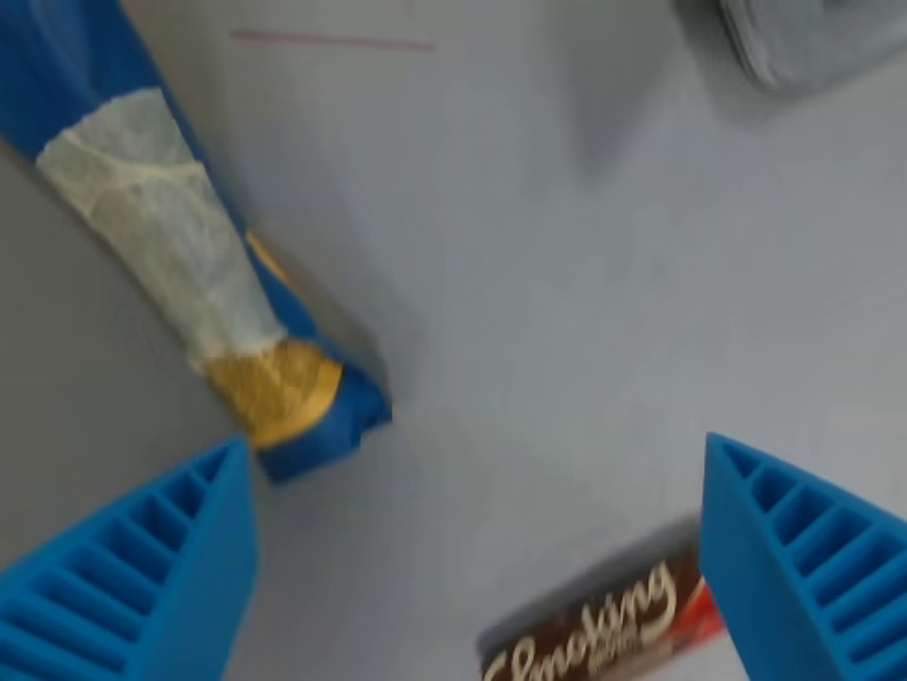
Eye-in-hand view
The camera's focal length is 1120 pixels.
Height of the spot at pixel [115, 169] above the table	3.4 cm.
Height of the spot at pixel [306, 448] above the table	2.6 cm.
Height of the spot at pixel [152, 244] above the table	3.4 cm.
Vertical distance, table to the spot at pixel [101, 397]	0.0 cm.
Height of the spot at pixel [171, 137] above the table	2.9 cm.
